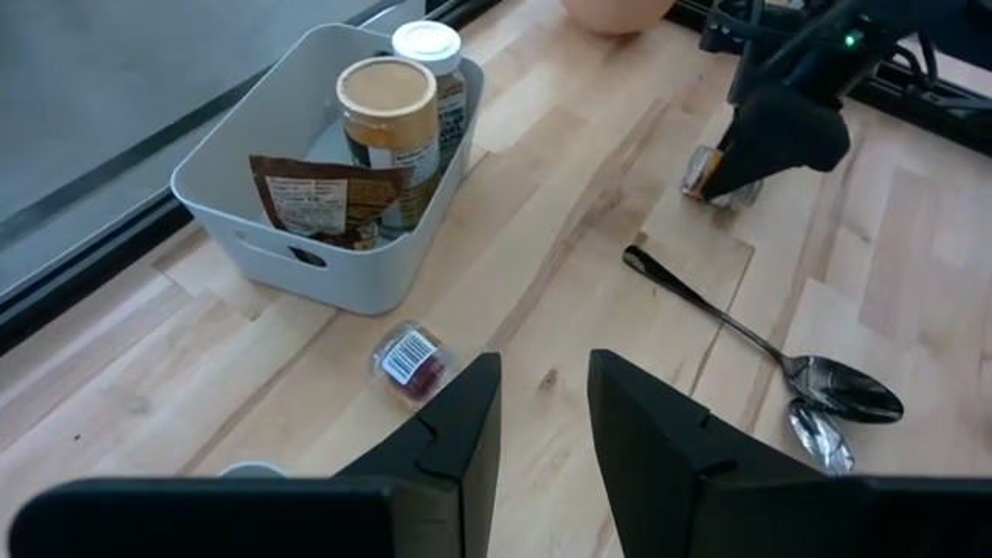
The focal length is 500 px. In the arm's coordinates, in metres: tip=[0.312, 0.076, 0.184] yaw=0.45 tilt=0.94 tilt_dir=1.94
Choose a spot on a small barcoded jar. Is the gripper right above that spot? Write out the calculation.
Small barcoded jar: pixel (411, 357)
Spot straight below the gripper: (481, 519)
Gap right in the picture ~ -0.043 m
Gap up in the picture ~ 0.076 m
Picture right, in the arm's axes = (cos(yaw), sin(yaw)) = (cos(0.45), sin(0.45)) = (0.900, 0.435)
Picture up, in the arm's axes = (-sin(yaw), cos(yaw)) = (-0.435, 0.900)
Move = gap right * picture right + gap up * picture up = -0.043 * (0.900, 0.435) + 0.076 * (-0.435, 0.900) = (-0.072, 0.050) m
New position = tip + move = (0.312, 0.076) + (-0.072, 0.050) = (0.240, 0.126) m
Distance to move = sqrt((-0.072)**2 + 0.050**2) = 0.088 m
Lined up (within 0.02 m)? 0.088 >= 0.02, so no
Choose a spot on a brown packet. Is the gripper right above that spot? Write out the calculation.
Brown packet: pixel (326, 199)
Spot straight below the gripper: (481, 519)
Gap right in the picture ~ -0.094 m
Gap up in the picture ~ 0.148 m
Picture right, in the arm's axes = (cos(yaw), sin(yaw)) = (cos(0.45), sin(0.45)) = (0.900, 0.435)
Picture up, in the arm's axes = (-sin(yaw), cos(yaw)) = (-0.435, 0.900)
Move = gap right * picture right + gap up * picture up = -0.094 * (0.900, 0.435) + 0.148 * (-0.435, 0.900) = (-0.149, 0.092) m
New position = tip + move = (0.312, 0.076) + (-0.149, 0.092) = (0.163, 0.168) m
Distance to move = sqrt((-0.149)**2 + 0.092**2) = 0.175 m
Lined up (within 0.02 m)? 0.175 >= 0.02, so no
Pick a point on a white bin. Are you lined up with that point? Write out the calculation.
White bin: pixel (284, 123)
Spot straight below the gripper: (481, 519)
Gap right in the picture ~ -0.152 m
Gap up in the picture ~ 0.256 m
Picture right, in the arm's axes = (cos(yaw), sin(yaw)) = (cos(0.45), sin(0.45)) = (0.900, 0.435)
Picture up, in the arm's axes = (-sin(yaw), cos(yaw)) = (-0.435, 0.900)
Move = gap right * picture right + gap up * picture up = -0.152 * (0.900, 0.435) + 0.256 * (-0.435, 0.900) = (-0.248, 0.164) m
New position = tip + move = (0.312, 0.076) + (-0.248, 0.164) = (0.064, 0.240) m
Distance to move = sqrt((-0.248)**2 + 0.164**2) = 0.297 m
Lined up (within 0.02 m)? 0.297 >= 0.02, so no
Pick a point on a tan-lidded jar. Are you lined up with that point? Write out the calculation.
Tan-lidded jar: pixel (388, 86)
Spot straight below the gripper: (481, 519)
Gap right in the picture ~ -0.067 m
Gap up in the picture ~ 0.213 m
Picture right, in the arm's axes = (cos(yaw), sin(yaw)) = (cos(0.45), sin(0.45)) = (0.900, 0.435)
Picture up, in the arm's axes = (-sin(yaw), cos(yaw)) = (-0.435, 0.900)
Move = gap right * picture right + gap up * picture up = -0.067 * (0.900, 0.435) + 0.213 * (-0.435, 0.900) = (-0.153, 0.163) m
New position = tip + move = (0.312, 0.076) + (-0.153, 0.163) = (0.159, 0.239) m
Distance to move = sqrt((-0.153)**2 + 0.163**2) = 0.224 m
Lined up (within 0.02 m)? 0.224 >= 0.02, so no
